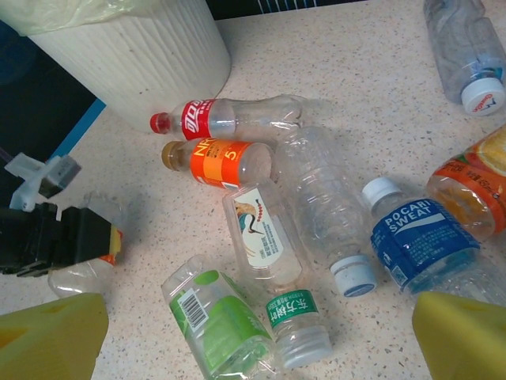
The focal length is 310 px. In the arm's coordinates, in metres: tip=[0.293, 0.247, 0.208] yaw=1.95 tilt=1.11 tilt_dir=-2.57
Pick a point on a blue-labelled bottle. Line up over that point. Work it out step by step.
Blue-labelled bottle: at (422, 245)
Where the gripper would land: (350, 370)
Gap right in the image: about 0.069 m
Gap up in the image: about 0.065 m
Image right, in the arm's axes = (cos(yaw), sin(yaw)) = (cos(1.95), sin(1.95)) = (-0.370, 0.929)
Image up, in the arm's axes = (-sin(yaw), cos(yaw)) = (-0.929, -0.370)
Move = gap right * image right + gap up * image up = 0.069 * (-0.370, 0.929) + 0.065 * (-0.929, -0.370) = (-0.086, 0.040) m
Target = tip + move = (0.293, 0.247) + (-0.086, 0.040) = (0.207, 0.287) m
Length of the move = sqrt((-0.086)^2 + 0.040^2) = 0.095 m
Lined up already (within 0.02 m)? 0.095 >= 0.02, so no
